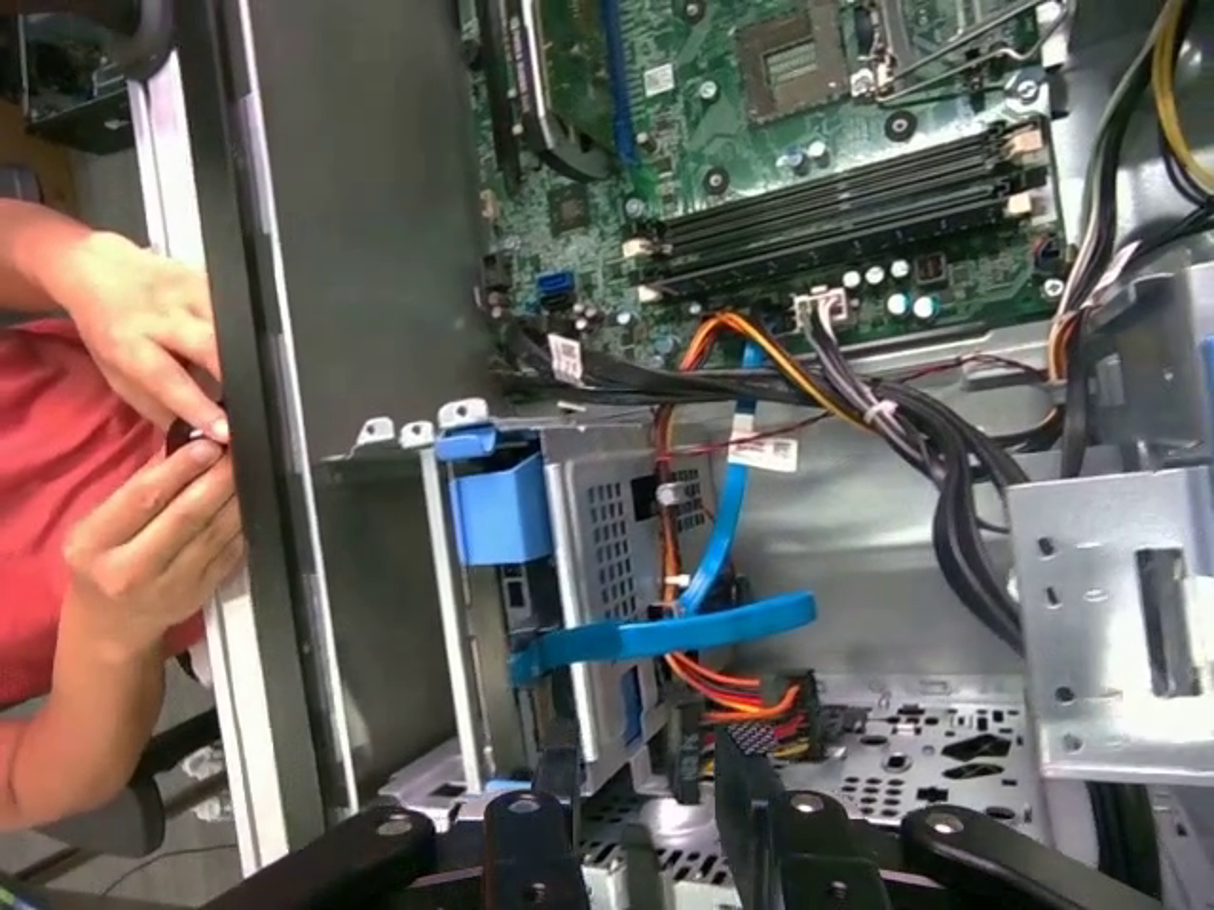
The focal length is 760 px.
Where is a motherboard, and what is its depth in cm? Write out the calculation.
Location: (693, 160)
Edges: (482, 182), (1051, 182)
Size in pixels = 1051 − 482 = 569 px
Real size ≈ 24.9 cm
Distance = focal length × real size / size in pixels = 760 × 24.9 / 569 = 33.3 cm
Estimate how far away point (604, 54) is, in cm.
32.2
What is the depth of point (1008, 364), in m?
0.28
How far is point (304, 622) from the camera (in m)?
0.24
